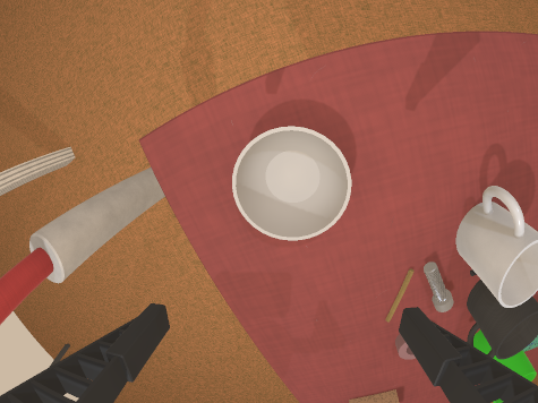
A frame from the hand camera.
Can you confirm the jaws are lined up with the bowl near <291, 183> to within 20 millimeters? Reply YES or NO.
NO

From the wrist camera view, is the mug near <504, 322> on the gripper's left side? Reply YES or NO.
NO

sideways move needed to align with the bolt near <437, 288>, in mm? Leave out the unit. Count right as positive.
+167

